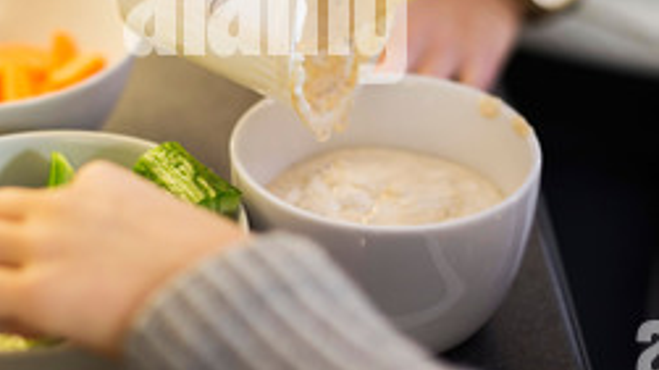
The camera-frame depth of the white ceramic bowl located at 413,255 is 933 millimeters.
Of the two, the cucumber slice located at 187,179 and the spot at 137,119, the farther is the spot at 137,119.
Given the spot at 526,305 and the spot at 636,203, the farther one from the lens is the spot at 636,203.
